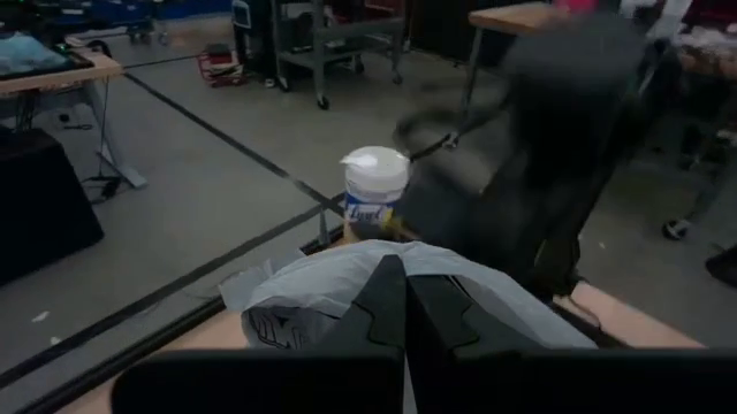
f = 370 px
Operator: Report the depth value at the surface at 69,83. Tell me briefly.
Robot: The depth is 1.83 metres.
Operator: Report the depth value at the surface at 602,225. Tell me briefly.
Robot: The depth is 2.34 metres.
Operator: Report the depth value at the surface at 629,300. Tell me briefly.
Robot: The depth is 1.85 metres.
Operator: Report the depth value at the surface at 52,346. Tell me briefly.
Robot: The depth is 1.50 metres.
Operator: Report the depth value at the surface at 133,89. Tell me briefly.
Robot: The depth is 3.80 metres.
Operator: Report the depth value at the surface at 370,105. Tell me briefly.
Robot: The depth is 3.81 metres.
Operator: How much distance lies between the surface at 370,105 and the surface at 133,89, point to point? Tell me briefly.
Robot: Estimated: 2.45 metres.
